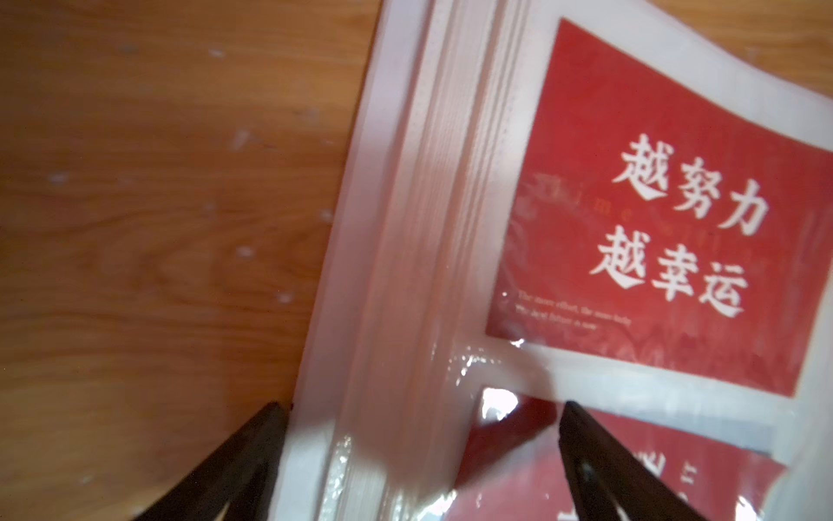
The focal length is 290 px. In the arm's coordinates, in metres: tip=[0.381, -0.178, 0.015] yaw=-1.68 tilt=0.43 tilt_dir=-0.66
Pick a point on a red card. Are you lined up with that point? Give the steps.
Red card: pixel (669, 243)
Where the gripper would land: (416, 416)
Gap right in the image ≈ 0.093 m
Gap up in the image ≈ 0.052 m
Image right, in the arm's axes = (cos(yaw), sin(yaw)) = (cos(-1.68), sin(-1.68)) = (-0.109, -0.994)
Image up, in the arm's axes = (-sin(yaw), cos(yaw)) = (0.994, -0.109)
Move = gap right * image right + gap up * image up = 0.093 * (-0.109, -0.994) + 0.052 * (0.994, -0.109) = (0.042, -0.098) m
Goal = tip + move = (0.381, -0.178) + (0.042, -0.098) = (0.423, -0.276) m
Length of the move = sqrt(0.042^2 + (-0.098)^2) = 0.107 m
Lined up (within 0.02 m)? 0.107 >= 0.02, so no
